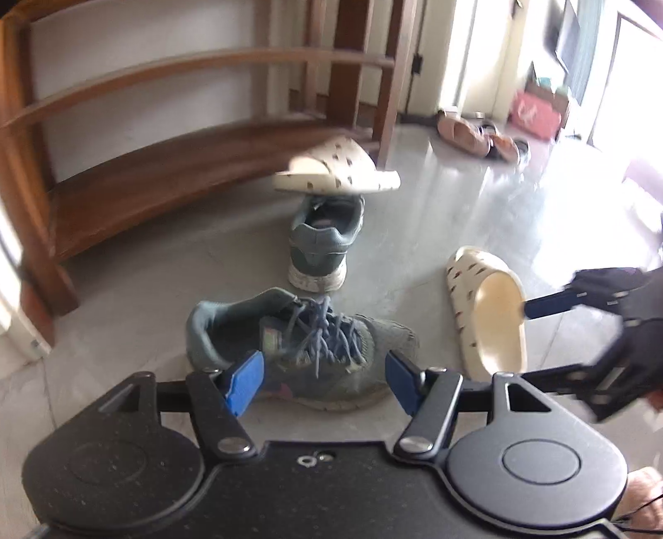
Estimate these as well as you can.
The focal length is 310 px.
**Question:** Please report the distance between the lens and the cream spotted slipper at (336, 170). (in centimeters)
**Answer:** 40.5 cm or so.

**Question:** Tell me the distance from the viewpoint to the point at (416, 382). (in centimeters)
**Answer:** Estimated at 9.4 cm.

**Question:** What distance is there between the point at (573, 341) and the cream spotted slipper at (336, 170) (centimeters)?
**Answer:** Looks like 47.1 cm.

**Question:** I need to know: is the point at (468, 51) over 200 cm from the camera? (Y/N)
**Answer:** N.

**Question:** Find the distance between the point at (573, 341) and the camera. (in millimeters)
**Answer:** I'd estimate 387 mm.

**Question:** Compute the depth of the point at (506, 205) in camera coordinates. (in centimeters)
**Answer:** About 69.4 cm from the camera.

